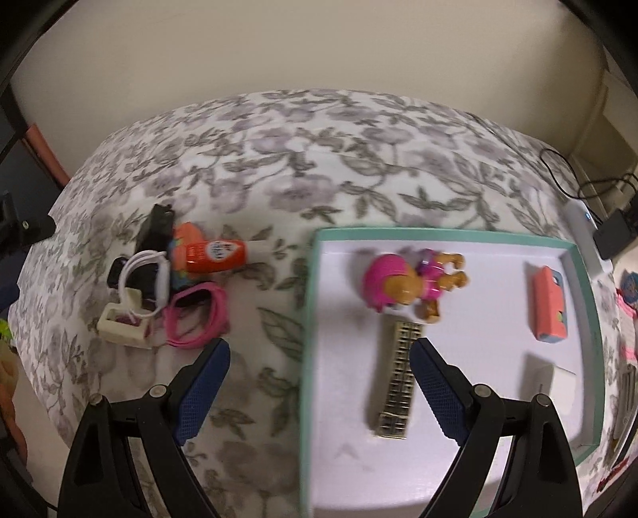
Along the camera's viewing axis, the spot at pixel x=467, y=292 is 17.6 cm out.
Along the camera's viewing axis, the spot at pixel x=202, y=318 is 19.1 cm out.
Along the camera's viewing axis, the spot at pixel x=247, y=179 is 25.9 cm out.
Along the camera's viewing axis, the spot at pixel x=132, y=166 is 33.3 cm out.
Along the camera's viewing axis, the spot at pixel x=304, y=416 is 12.8 cm out.
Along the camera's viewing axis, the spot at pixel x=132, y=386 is 16.3 cm out.
